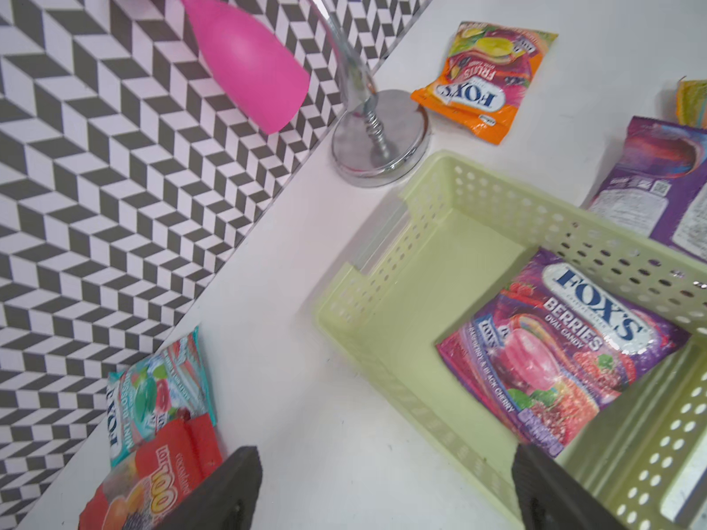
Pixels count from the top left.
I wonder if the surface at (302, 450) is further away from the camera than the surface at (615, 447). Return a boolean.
True
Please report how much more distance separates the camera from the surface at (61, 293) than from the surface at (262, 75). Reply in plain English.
67 mm farther.
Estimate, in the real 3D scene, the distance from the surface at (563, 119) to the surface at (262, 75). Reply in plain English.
349 mm or so.
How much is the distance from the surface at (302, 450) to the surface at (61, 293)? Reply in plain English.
approx 344 mm
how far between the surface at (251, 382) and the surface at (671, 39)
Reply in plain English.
approx 644 mm
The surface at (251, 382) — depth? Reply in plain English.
388 mm, roughly.
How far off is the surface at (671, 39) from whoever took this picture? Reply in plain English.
Looks like 343 mm.
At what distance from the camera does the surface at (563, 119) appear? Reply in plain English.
Roughly 358 mm from the viewpoint.
